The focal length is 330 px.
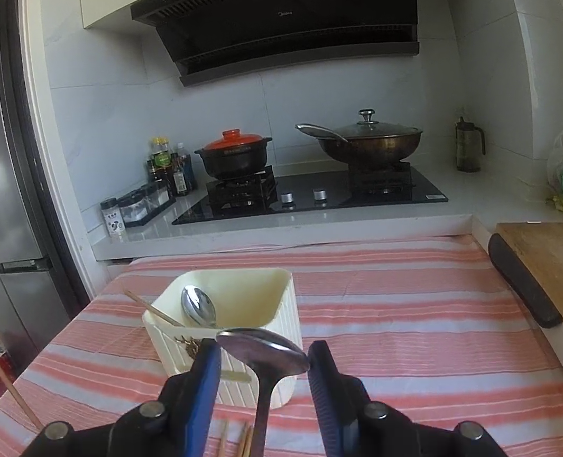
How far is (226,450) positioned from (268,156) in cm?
113.3

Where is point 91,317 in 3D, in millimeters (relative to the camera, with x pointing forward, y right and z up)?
(582, -401, -181)

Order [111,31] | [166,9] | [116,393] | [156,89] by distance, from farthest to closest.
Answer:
1. [156,89]
2. [111,31]
3. [166,9]
4. [116,393]

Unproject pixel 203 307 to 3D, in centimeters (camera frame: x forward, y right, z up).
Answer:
(43.0, -10.8, -10.8)

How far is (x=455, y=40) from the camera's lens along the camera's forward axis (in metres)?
0.98

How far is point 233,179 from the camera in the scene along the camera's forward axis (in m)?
1.03

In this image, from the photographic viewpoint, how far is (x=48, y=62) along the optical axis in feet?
2.23

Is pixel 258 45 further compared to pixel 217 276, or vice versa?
pixel 258 45

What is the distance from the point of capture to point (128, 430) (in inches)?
2.37

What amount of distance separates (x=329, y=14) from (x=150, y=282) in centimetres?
98.8

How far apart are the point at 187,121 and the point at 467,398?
1.33m

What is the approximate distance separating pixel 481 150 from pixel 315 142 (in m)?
0.64

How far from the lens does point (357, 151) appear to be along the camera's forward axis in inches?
33.54

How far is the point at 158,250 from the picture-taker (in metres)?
0.82

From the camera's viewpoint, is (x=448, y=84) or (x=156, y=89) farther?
(x=156, y=89)

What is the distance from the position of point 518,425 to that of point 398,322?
0.791 feet

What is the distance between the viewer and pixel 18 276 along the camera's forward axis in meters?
0.93

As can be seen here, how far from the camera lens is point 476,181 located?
0.90 m

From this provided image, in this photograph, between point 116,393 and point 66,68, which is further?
point 66,68

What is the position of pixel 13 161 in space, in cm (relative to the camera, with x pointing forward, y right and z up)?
(73.8, -81.9, 23.6)

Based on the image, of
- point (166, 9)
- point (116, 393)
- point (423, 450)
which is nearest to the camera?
point (423, 450)

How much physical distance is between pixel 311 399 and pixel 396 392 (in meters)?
0.10

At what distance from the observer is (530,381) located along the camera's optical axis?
11.14 inches
